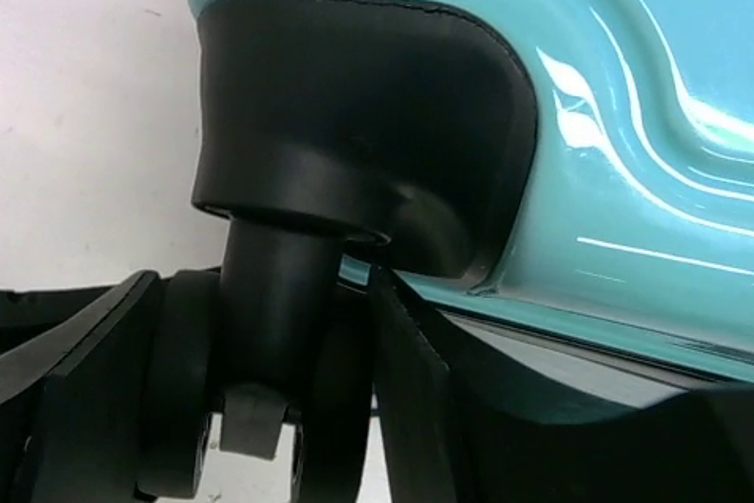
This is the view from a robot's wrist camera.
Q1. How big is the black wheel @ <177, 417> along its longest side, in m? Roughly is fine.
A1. 0.05 m

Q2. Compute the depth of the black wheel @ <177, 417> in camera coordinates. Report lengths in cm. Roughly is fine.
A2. 12 cm

